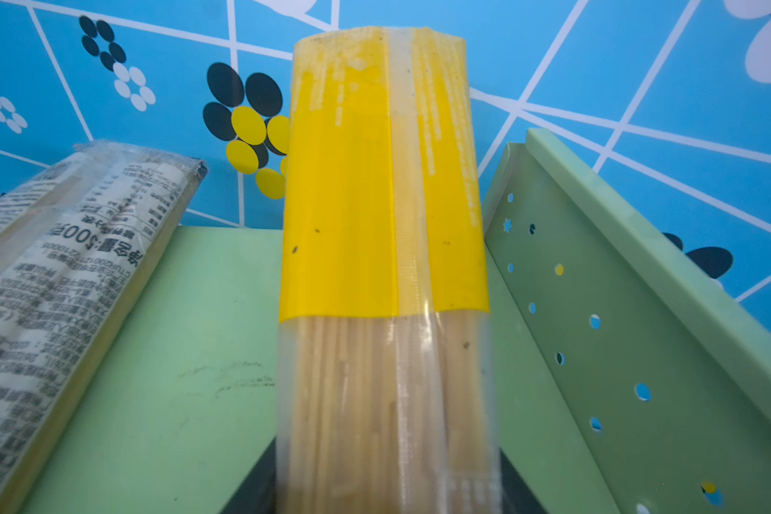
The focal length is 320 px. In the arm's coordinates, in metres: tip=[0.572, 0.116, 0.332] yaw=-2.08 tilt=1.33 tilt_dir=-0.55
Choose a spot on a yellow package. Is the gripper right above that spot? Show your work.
Yellow package: at (382, 222)
Where the gripper would land: (353, 481)
Error right in the image ≈ -0.006 m, ignoring height (the point only appears right of the landing spot because of the viewpoint)
Error up in the image ≈ 0.030 m
Image right, in the arm's axes = (cos(yaw), sin(yaw)) = (cos(-2.08), sin(-2.08)) = (-0.487, -0.873)
Image up, in the arm's axes = (-sin(yaw), cos(yaw)) = (0.873, -0.487)
Move = error right * image right + error up * image up = -0.006 * (-0.487, -0.873) + 0.030 * (0.873, -0.487) = (0.029, -0.009) m
New position = tip + move = (0.572, 0.116) + (0.029, -0.009) = (0.601, 0.107) m
Distance to move = sqrt(0.029^2 + (-0.009)^2) = 0.030 m
Lined up (within 0.02 m)? 0.030 >= 0.02, so no
